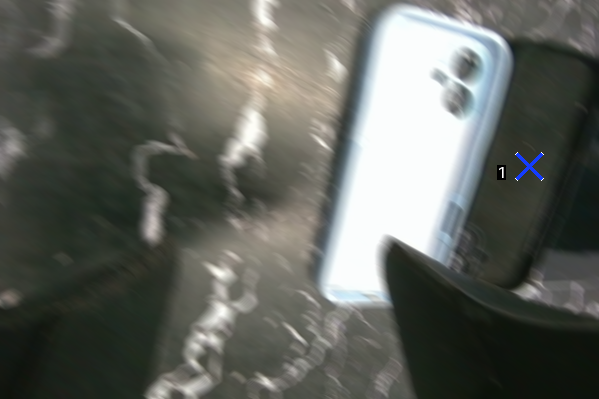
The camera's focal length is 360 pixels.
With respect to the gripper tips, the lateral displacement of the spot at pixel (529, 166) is 6.0 inches right.
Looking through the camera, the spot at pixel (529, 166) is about 8.5 inches away.
